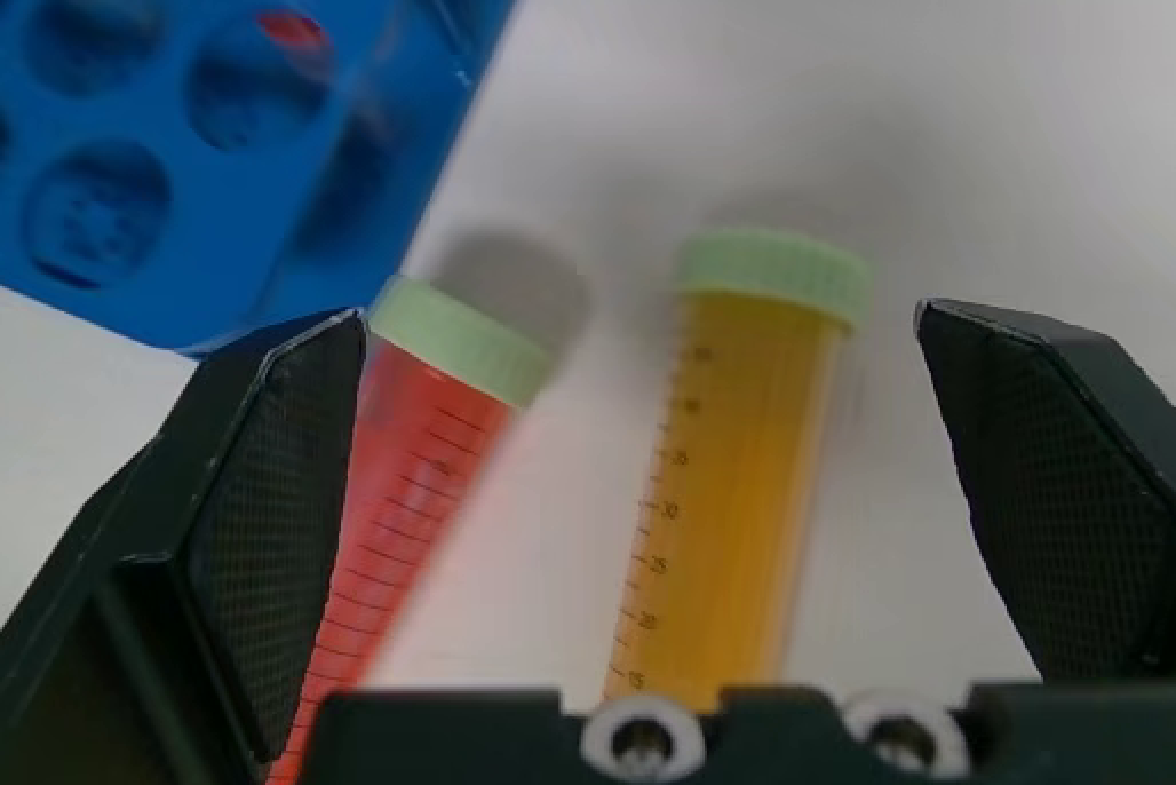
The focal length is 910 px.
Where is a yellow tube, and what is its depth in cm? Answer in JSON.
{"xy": [733, 458], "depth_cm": 15.0}
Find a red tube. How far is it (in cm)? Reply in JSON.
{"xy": [415, 449], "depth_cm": 16.0}
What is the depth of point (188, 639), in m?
0.064
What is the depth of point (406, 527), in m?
0.161
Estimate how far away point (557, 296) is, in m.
0.182
